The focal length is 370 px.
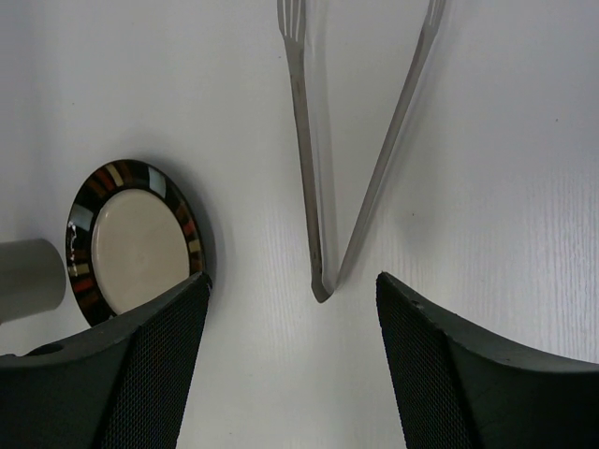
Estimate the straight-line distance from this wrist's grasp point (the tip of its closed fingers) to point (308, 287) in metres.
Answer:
0.19

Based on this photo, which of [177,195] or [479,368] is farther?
[177,195]

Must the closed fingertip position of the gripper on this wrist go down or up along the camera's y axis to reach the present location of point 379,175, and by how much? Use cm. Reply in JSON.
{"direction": "up", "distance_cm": 6.2}

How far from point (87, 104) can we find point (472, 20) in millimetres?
430

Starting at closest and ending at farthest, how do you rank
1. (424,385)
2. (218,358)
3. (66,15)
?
(424,385), (218,358), (66,15)

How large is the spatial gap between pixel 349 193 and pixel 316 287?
0.09 metres

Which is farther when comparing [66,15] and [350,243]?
[66,15]

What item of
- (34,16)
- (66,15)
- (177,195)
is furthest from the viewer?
(34,16)

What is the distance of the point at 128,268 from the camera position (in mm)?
427

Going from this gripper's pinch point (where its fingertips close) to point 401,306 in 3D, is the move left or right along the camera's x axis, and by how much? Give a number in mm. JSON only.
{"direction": "right", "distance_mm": 35}

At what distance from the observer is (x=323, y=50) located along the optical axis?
306 mm

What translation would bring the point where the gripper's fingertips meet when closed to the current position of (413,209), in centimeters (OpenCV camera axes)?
(9.2, -3.5, 13.6)

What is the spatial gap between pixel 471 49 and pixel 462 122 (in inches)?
1.99

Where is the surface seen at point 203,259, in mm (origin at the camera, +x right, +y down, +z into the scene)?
(-92, 31, 352)

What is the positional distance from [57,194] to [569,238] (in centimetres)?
56.8

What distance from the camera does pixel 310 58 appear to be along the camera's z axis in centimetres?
31.2

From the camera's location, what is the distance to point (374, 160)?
0.29 m

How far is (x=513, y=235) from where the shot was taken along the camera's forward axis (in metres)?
0.26

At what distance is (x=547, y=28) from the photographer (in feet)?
0.78

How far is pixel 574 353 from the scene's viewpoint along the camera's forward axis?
24.6 centimetres

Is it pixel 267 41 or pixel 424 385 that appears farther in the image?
pixel 267 41

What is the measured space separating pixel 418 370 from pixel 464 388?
28 mm

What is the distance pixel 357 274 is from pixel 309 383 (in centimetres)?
11.7

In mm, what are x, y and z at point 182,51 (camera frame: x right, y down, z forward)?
(-121, -181, 374)

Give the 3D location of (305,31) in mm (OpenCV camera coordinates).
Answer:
(5, -168, 312)

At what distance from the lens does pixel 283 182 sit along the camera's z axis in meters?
0.34

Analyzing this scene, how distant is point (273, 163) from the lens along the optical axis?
33.7cm
